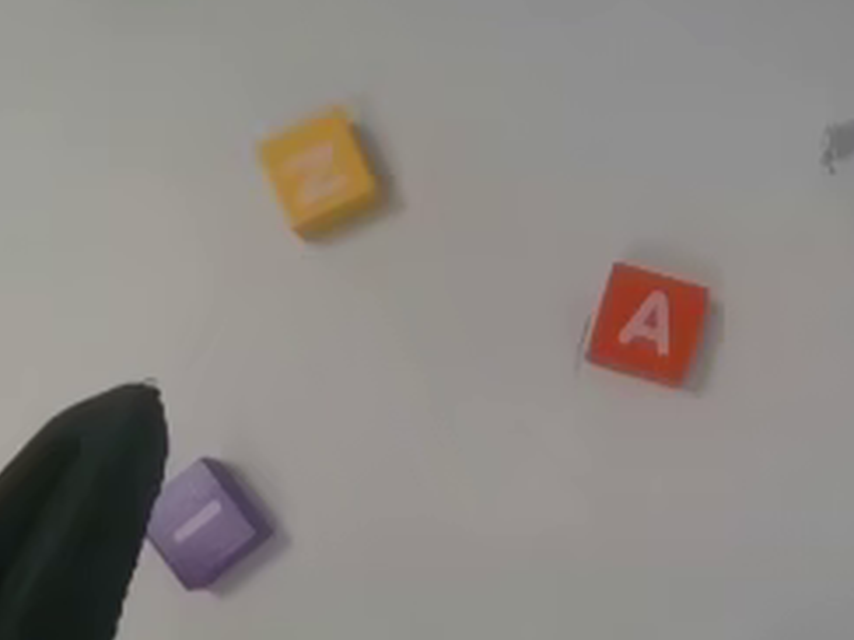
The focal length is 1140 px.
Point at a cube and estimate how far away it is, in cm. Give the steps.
Position in the image: (208, 522)
Endpoints: (161, 555), (247, 490)
Apparent size = √((247 - 161)² + (555 - 490)²) = 108 px
Physical size ≈ 3.3 cm
Depth = focal length · physical size / apparent size = 1140 · 3.3 / 108 = 34.8 cm
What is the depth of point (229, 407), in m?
0.364
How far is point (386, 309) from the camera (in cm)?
36.2
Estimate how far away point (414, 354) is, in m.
0.360
